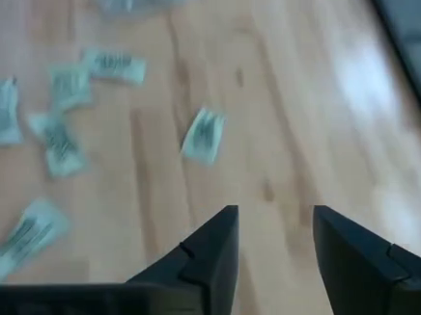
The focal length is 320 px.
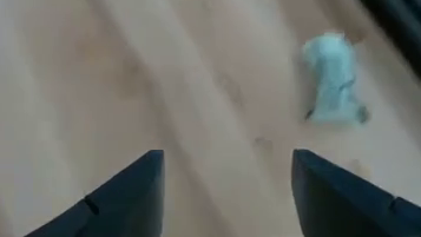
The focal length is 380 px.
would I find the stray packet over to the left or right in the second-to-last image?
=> left
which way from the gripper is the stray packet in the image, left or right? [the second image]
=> right
